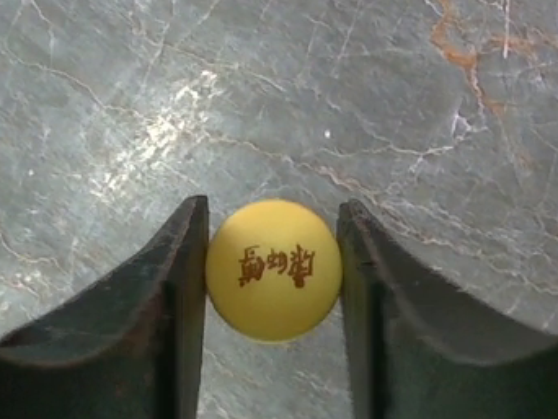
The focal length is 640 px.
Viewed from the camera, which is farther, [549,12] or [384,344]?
[549,12]

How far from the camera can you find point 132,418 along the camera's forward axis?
7.3cm

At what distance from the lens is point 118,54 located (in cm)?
19.3

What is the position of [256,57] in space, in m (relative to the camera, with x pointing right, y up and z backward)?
(-0.007, 0.046, -0.190)

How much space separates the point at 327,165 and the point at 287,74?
0.030m

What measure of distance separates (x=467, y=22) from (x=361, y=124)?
44mm

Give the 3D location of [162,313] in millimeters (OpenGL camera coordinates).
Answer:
(-16, -14, -90)

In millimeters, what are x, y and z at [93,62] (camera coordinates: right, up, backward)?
(-57, 45, -194)

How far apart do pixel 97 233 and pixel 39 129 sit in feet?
0.122

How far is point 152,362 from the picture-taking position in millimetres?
82

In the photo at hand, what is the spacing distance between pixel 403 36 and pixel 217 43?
0.184 ft

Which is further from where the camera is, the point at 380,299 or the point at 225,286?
the point at 225,286

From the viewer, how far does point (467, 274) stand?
0.619ft

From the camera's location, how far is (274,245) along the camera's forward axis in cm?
13.8

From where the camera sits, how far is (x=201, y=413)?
197 mm

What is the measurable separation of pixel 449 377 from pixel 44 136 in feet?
0.551

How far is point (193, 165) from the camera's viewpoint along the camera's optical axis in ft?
0.634

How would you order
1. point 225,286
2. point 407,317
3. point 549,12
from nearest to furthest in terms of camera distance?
point 407,317 → point 225,286 → point 549,12

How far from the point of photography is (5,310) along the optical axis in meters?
0.200

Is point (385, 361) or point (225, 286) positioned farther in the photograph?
point (225, 286)

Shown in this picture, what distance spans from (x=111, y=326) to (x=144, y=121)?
121 mm

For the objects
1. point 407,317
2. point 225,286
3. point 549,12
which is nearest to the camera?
point 407,317

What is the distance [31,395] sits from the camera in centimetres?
4.6
